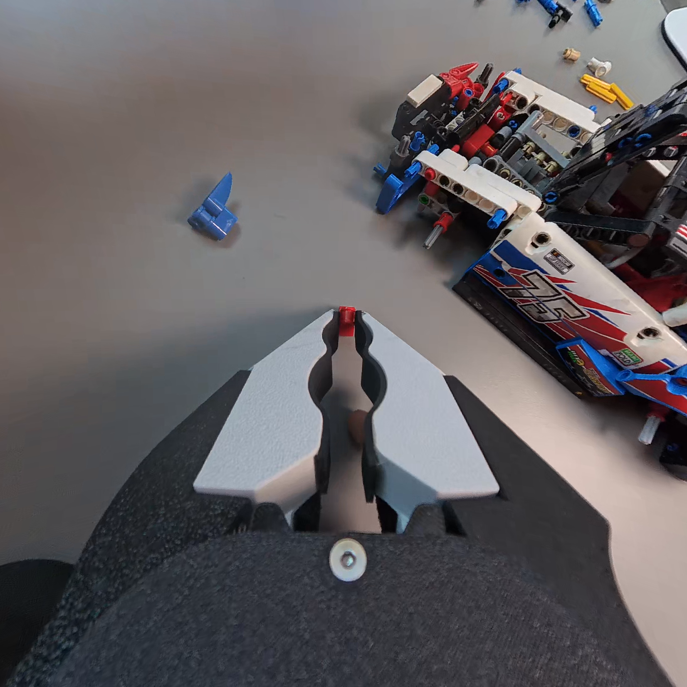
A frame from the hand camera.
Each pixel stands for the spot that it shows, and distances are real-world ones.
distance the spot at (171, 103) to the spot at (601, 428)	30.1cm
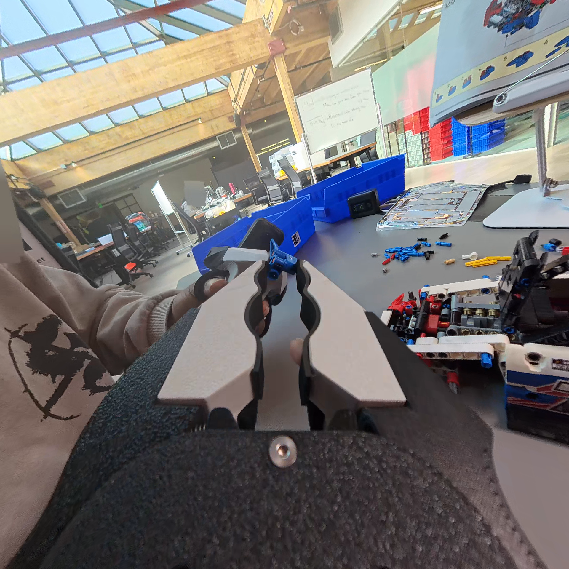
distance the spot at (283, 322) to the spot at (508, 284)	24.4cm
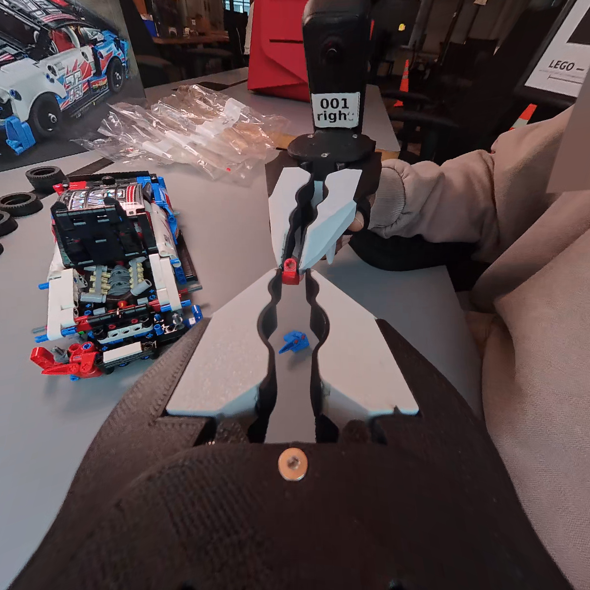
distance the spot at (86, 237) to the spot at (163, 173)	31.2cm
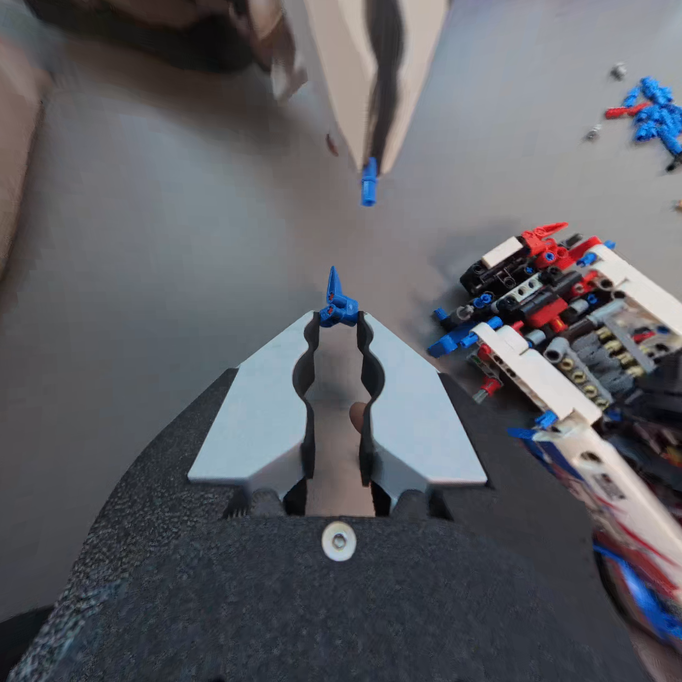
distance the spot at (31, 633) to the spot at (126, 558)	15.6cm
